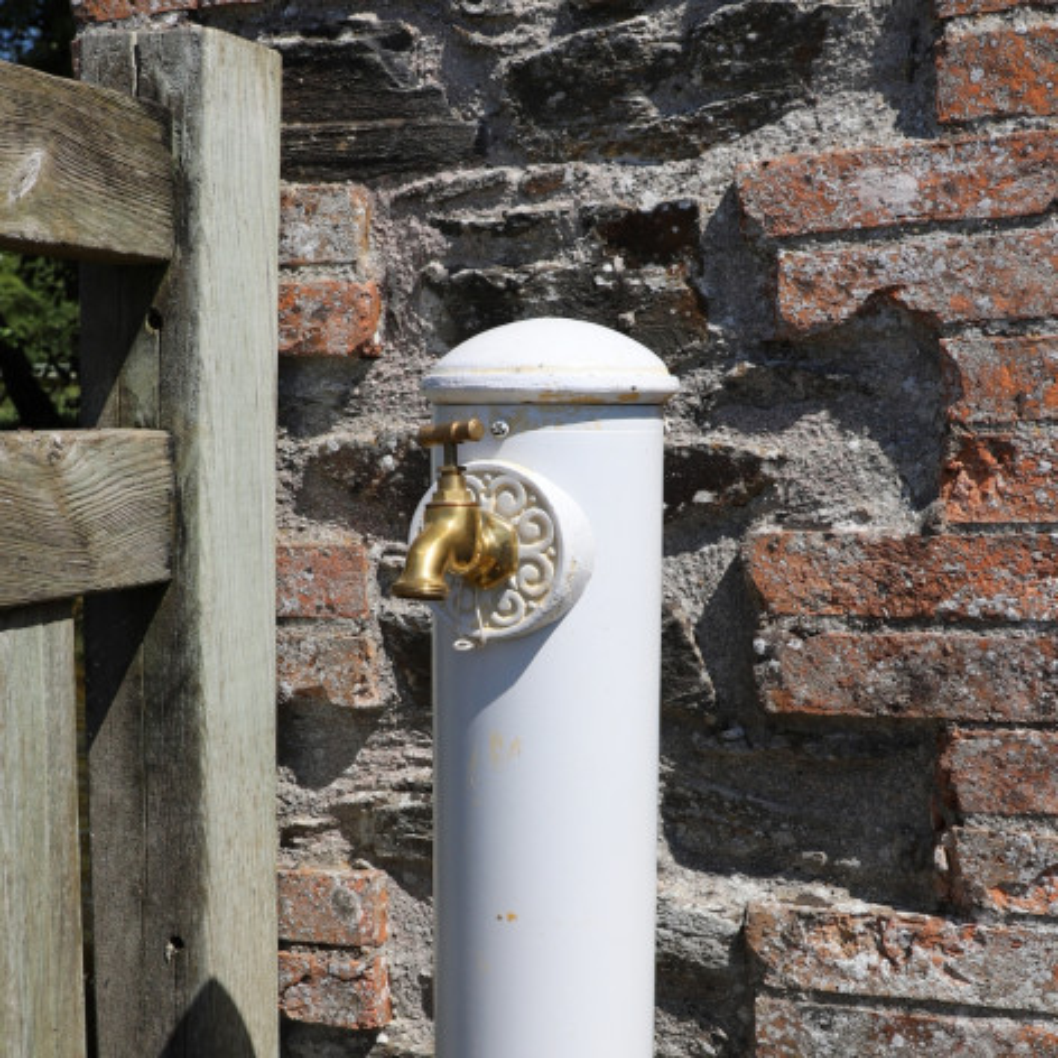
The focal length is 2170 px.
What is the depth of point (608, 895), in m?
1.334
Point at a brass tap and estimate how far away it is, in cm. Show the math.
Location: (456, 527)
Edge pixels: (444, 597), (460, 422)
Size in the image = √((460 - 444)² + (597 - 422)²) = 176 px
Physical size ≈ 10.1 cm
Depth = focal length · physical size / size in the image = 2170 · 10.1 / 176 = 124.5 cm
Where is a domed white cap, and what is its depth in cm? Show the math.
Location: (550, 366)
Edge pixels: (427, 375), (666, 368)
Size in the image = √((666 - 427)² + (375 - 368)²) = 239 px
Physical size ≈ 14.3 cm
Depth = focal length · physical size / size in the image = 2170 · 14.3 / 239 = 129.8 cm
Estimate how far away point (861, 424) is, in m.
1.505
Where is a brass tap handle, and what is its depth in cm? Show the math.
Location: (451, 435)
Edge pixels: (420, 442), (483, 429)
Size in the image = √((483 - 420)² + (442 - 429)²) = 64 px
Physical size ≈ 3.7 cm
Depth = focal length · physical size / size in the image = 2170 · 3.7 / 64 = 125.5 cm
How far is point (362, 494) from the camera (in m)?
1.623
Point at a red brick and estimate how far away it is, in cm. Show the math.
Location: (335, 989)
Edge pixels: (281, 980), (388, 998)
Size in the image = √((388 - 281)² + (998 - 980)²) = 109 px
Physical size ≈ 8.2 cm
Depth = focal length · physical size / size in the image = 2170 · 8.2 / 109 = 163.2 cm
